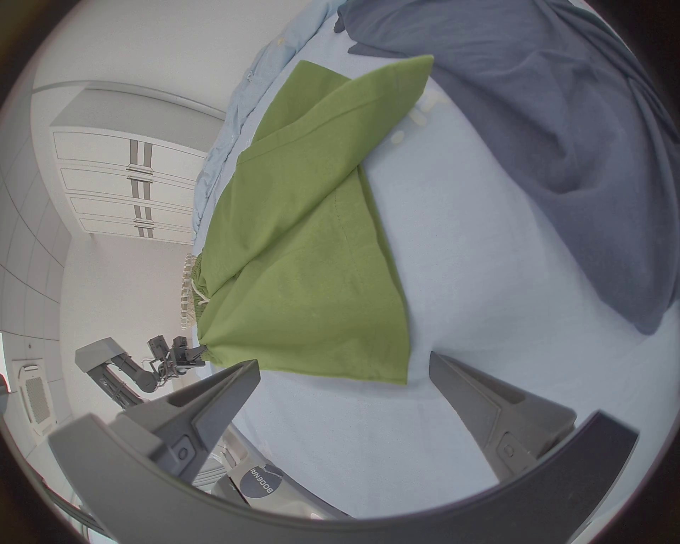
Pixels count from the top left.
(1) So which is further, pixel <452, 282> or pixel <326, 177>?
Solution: pixel <326, 177>
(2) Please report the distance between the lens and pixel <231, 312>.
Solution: 0.227 m
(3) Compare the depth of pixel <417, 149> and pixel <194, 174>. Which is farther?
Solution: pixel <194, 174>
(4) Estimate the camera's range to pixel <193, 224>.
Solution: 1.008 m
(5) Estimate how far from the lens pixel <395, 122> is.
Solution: 0.097 m
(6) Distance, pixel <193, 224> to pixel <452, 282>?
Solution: 1.424 m
